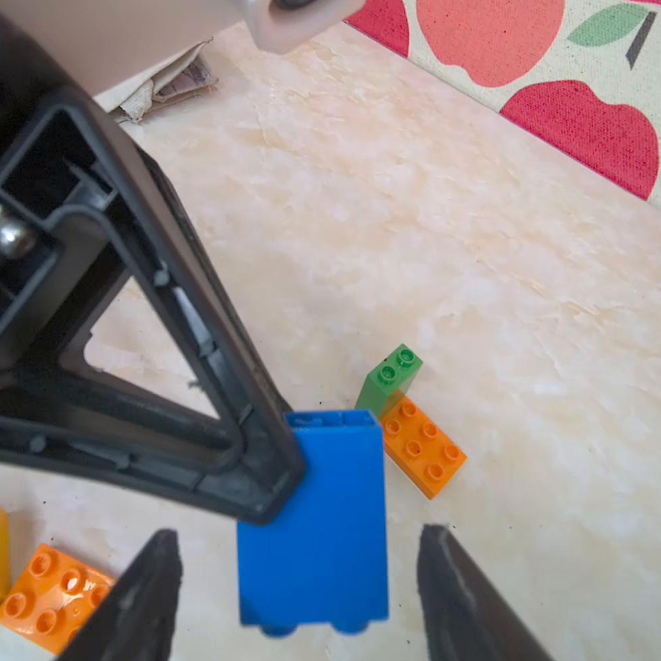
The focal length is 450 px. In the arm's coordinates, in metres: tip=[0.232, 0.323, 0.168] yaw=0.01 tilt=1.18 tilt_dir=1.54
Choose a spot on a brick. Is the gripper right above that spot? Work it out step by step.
Brick: at (314, 524)
Where the gripper would land: (297, 556)
Offset right in the picture ≈ 0.002 m
Offset up in the picture ≈ 0.003 m
Picture right, in the arm's axes = (cos(yaw), sin(yaw)) = (cos(0.01), sin(0.01)) = (1.000, 0.010)
Picture up, in the arm's axes = (-sin(yaw), cos(yaw)) = (-0.010, 1.000)
Move = offset right × picture right + offset up × picture up = 0.002 × (1.000, 0.010) + 0.003 × (-0.010, 1.000) = (0.002, 0.003) m
Target = tip + move = (0.232, 0.323) + (0.002, 0.003) = (0.234, 0.326) m
Length of the move = √(0.002² + 0.003²) = 0.004 m
Lined up (within 0.02 m)? 0.004 < 0.02, so yes
